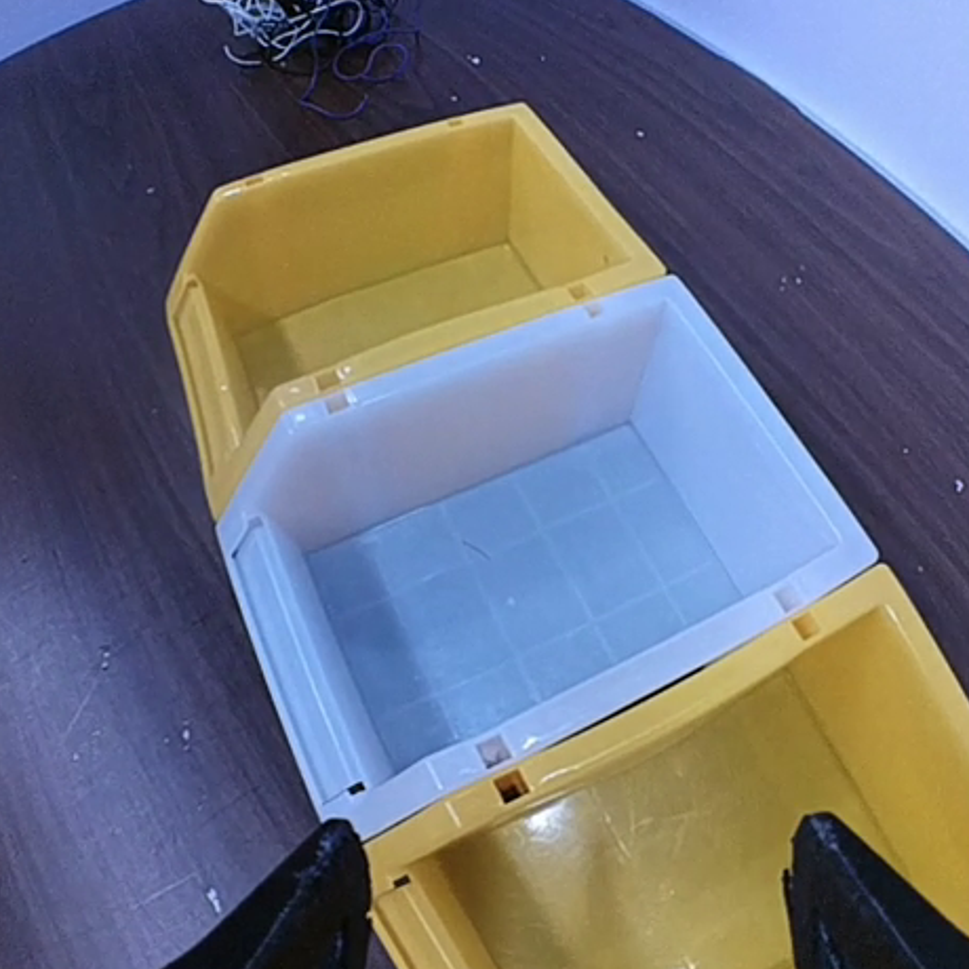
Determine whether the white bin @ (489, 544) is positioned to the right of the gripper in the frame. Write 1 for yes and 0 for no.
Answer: 0
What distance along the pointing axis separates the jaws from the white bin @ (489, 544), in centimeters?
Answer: 17.6 centimeters
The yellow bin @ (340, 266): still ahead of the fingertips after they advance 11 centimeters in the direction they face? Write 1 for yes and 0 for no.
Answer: 1
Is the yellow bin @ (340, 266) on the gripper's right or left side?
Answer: left
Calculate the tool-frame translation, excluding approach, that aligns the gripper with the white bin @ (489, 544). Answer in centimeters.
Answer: left: 3.2 centimeters, down: 4.5 centimeters
